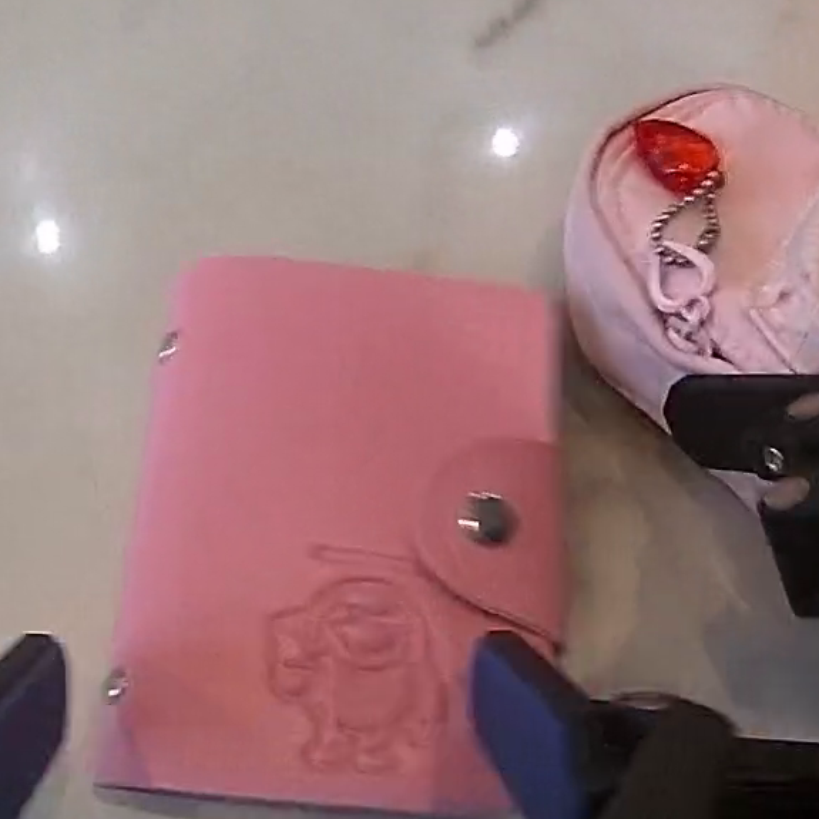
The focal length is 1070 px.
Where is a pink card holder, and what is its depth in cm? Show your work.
Pixel: (353, 483)
Edges: (137, 514), (565, 569)
Size in the image = √((565 - 137)² + (569 - 514)²) = 432 px
Physical size ≈ 7.5 cm
Distance from the camera = focal length × physical size / size in the image = 1070 × 7.5 / 432 = 18.6 cm
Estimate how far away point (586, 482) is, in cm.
21.5
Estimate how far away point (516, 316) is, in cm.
20.3
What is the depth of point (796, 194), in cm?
19.6
